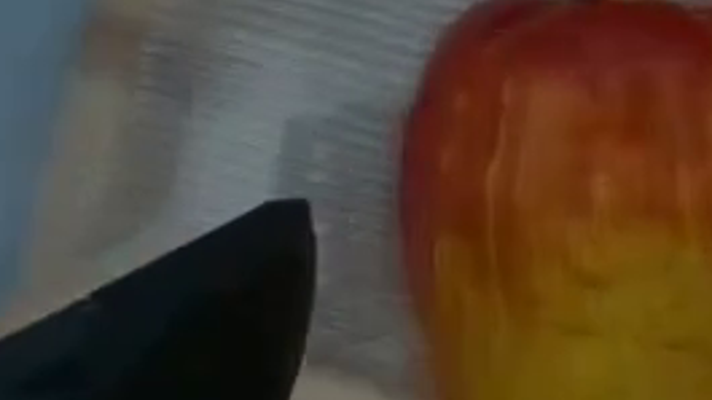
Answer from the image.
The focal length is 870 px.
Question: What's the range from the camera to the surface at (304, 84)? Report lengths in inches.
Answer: 6.8 inches

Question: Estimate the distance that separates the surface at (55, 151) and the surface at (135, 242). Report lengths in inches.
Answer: 0.9 inches

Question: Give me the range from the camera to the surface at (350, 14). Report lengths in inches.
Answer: 6.6 inches

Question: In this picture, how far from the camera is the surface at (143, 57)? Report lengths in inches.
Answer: 7.0 inches

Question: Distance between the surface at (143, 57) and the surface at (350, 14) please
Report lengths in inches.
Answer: 1.6 inches

